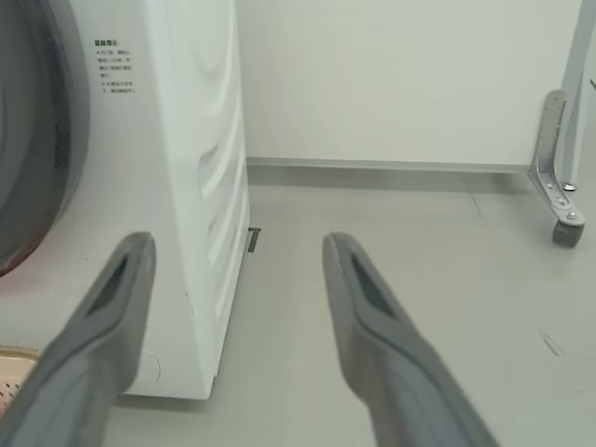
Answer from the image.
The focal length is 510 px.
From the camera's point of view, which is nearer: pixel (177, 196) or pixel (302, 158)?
pixel (177, 196)
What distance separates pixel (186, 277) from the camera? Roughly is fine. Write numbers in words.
four hundred seventy-seven millimetres
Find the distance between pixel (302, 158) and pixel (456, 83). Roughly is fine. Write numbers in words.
three hundred one millimetres
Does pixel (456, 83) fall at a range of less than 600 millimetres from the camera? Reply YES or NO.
NO
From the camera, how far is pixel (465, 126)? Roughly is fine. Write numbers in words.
nine hundred fifty-nine millimetres
